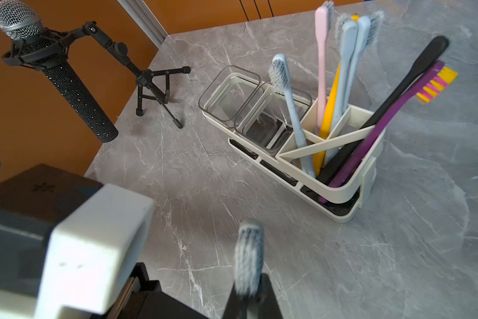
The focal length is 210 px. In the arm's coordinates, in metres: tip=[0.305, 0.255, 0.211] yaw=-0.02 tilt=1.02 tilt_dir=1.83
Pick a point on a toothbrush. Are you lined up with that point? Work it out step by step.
Toothbrush: at (279, 69)
Where the gripper would land, going straight down: (320, 288)
Offset right in the picture ≈ 0.017 m, after correcting for the viewing angle (in raw pixels, the point is left of the landing spot)
Offset up in the picture ≈ 0.126 m
Picture right, in the arm's axes = (cos(yaw), sin(yaw)) = (cos(-0.02), sin(-0.02)) = (1.000, -0.020)
Picture up, in the arm's axes = (-sin(yaw), cos(yaw)) = (0.020, 1.000)
Move = offset right × picture right + offset up × picture up = 0.017 × (1.000, -0.020) + 0.126 × (0.020, 1.000) = (0.020, 0.126) m
Target = tip + move = (0.305, 0.255) + (0.020, 0.126) = (0.325, 0.381) m
Length of the move = √(0.020² + 0.126²) = 0.128 m
Lined up (within 0.02 m)? 0.128 ≥ 0.02, so no
